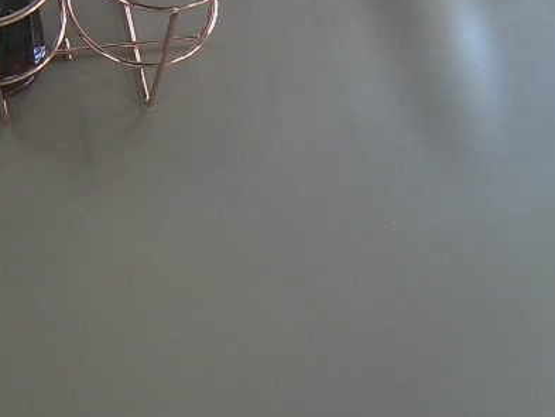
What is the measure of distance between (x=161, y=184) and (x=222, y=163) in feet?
0.14

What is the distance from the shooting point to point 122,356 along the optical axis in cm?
37.4

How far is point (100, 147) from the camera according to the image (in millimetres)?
401

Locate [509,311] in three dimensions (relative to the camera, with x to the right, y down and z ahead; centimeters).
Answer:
(15.6, 7.0, 46.0)

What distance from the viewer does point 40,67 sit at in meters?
0.36

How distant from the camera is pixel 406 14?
49.7 cm

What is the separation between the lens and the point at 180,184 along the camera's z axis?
411 millimetres

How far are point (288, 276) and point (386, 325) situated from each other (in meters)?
0.07

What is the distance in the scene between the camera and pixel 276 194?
429 mm

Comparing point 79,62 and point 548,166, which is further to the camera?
point 548,166

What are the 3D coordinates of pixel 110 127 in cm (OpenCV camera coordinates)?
(-10.5, -5.1, 40.7)

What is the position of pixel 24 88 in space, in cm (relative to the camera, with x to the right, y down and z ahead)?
(-15.4, -7.4, 39.1)

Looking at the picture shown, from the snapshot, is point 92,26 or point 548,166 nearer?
point 92,26

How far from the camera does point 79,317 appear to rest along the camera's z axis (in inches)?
14.63

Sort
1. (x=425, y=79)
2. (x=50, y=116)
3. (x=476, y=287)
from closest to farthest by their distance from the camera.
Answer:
(x=50, y=116)
(x=476, y=287)
(x=425, y=79)

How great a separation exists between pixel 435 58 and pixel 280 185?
0.524 ft

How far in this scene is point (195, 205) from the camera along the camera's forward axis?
1.347ft

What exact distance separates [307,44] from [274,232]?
0.454 feet

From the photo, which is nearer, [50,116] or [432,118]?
[50,116]

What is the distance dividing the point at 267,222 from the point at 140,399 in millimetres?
134

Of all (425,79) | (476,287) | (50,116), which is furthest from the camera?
(425,79)

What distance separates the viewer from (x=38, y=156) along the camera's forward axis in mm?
388

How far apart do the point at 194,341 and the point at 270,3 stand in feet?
0.79
